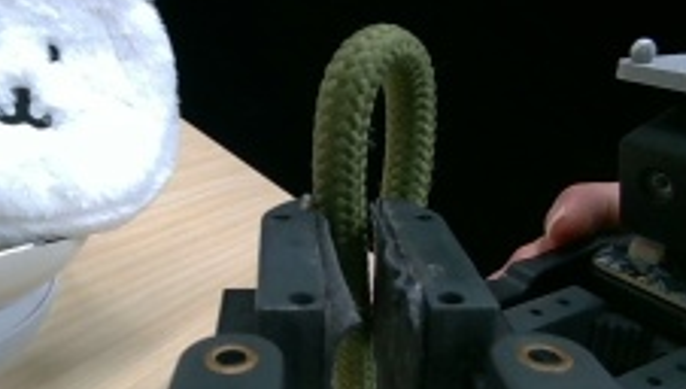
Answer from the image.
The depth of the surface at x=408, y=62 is 108 millimeters.
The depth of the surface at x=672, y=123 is 178 millimeters.
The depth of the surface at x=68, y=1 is 258 millimeters.
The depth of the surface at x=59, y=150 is 248 millimeters.
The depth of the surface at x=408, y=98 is 116 millimeters.
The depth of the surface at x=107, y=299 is 343 millimeters.
